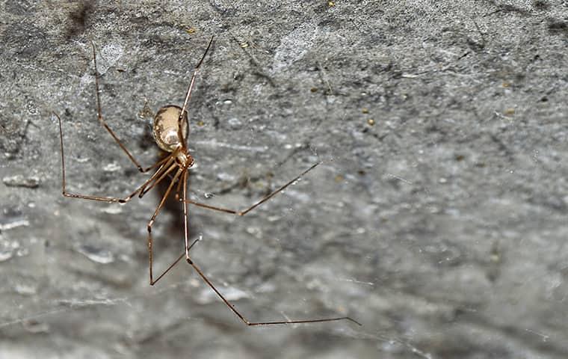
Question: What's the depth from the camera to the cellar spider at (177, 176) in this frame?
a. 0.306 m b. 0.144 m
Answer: b

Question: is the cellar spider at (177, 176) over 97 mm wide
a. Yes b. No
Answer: b

